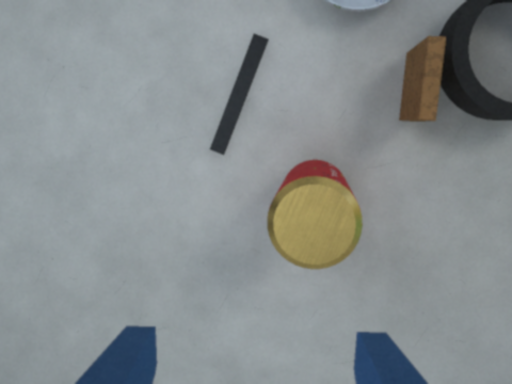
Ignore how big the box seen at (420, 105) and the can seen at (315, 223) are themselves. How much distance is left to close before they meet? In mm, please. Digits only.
60
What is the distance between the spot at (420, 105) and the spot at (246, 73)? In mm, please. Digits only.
144
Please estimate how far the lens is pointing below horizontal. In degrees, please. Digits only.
79
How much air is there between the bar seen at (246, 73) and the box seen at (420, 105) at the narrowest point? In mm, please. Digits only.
107
